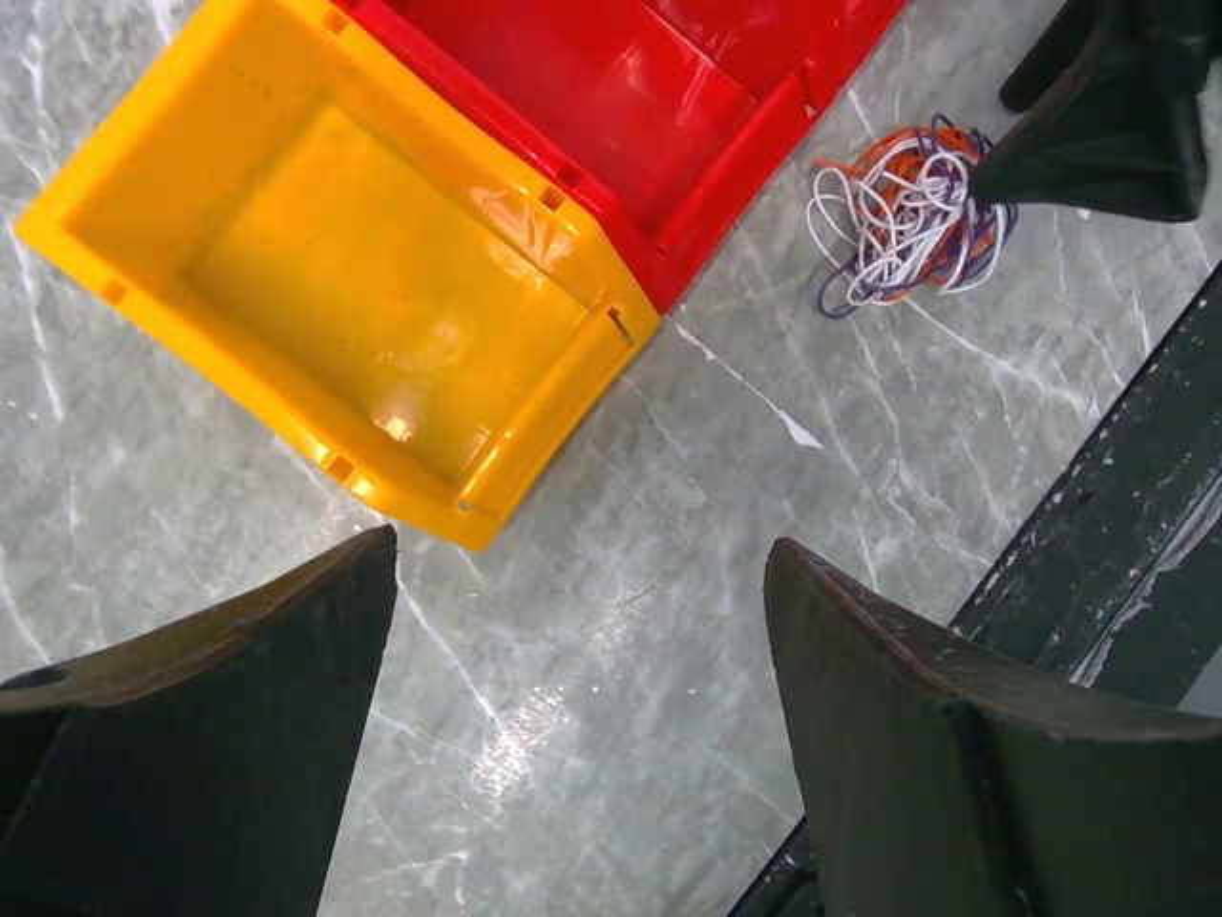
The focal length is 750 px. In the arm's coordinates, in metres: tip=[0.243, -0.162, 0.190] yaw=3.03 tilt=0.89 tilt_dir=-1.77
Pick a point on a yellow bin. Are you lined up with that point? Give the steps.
Yellow bin: pixel (287, 209)
Spot straight below the gripper: (550, 506)
Gap right in the image ≈ -0.112 m
Gap up in the image ≈ 0.122 m
Image right, in the arm's axes = (cos(yaw), sin(yaw)) = (cos(3.03), sin(3.03)) = (-0.994, 0.111)
Image up, in the arm's axes = (-sin(yaw), cos(yaw)) = (-0.111, -0.994)
Move = gap right × image right + gap up × image up = -0.112 × (-0.994, 0.111) + 0.122 × (-0.111, -0.994) = (0.098, -0.134) m
New position = tip + move = (0.243, -0.162) + (0.098, -0.134) = (0.341, -0.296) m
Distance to move = √(0.098² + (-0.134)²) = 0.166 m
Lined up (within 0.02 m)? 0.166 ≥ 0.02, so no
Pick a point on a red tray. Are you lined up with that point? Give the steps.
Red tray: pixel (655, 109)
Spot straight below the gripper: (550, 506)
Gap right in the image ≈ 0.043 m
Gap up in the image ≈ 0.175 m
Image right, in the arm's axes = (cos(yaw), sin(yaw)) = (cos(3.03), sin(3.03)) = (-0.994, 0.111)
Image up, in the arm's axes = (-sin(yaw), cos(yaw)) = (-0.111, -0.994)
Move = gap right × image right + gap up × image up = 0.043 × (-0.994, 0.111) + 0.175 × (-0.111, -0.994) = (-0.062, -0.169) m
New position = tip + move = (0.243, -0.162) + (-0.062, -0.169) = (0.181, -0.331) m
Distance to move = √((-0.062)² + (-0.169)²) = 0.180 m
Lined up (within 0.02 m)? 0.180 ≥ 0.02, so no
